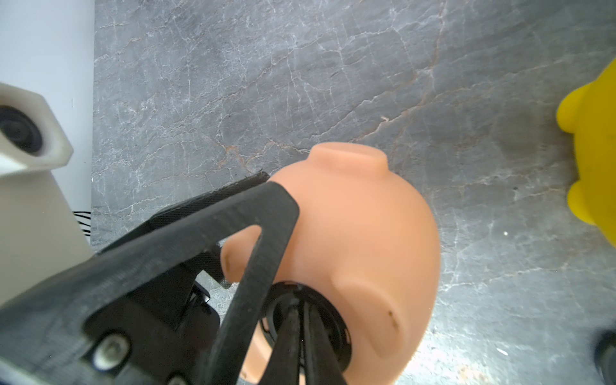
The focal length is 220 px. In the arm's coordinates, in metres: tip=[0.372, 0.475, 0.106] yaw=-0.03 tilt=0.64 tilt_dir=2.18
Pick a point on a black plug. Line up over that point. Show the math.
Black plug: at (336, 319)
Where the gripper would land: (346, 261)
Error right in the image ≈ 0.017 m (as if seen from straight overhead; perspective puts the point's pixel left of the landing spot)
Error up in the image ≈ 0.005 m (as if seen from straight overhead; perspective puts the point's pixel below the landing spot)
Image right, in the arm's axes = (cos(yaw), sin(yaw)) = (cos(-0.03), sin(-0.03)) = (1.000, -0.030)
Image up, in the arm's axes = (-sin(yaw), cos(yaw)) = (0.030, 1.000)
Move = error right × image right + error up × image up = 0.017 × (1.000, -0.030) + 0.005 × (0.030, 1.000) = (0.017, 0.004) m
New position = tip + move = (0.372, 0.475) + (0.017, 0.004) = (0.389, 0.479) m
Distance to move = √(0.017² + 0.004²) = 0.017 m
Lined up already (within 0.02 m)? 0.017 < 0.02, so yes
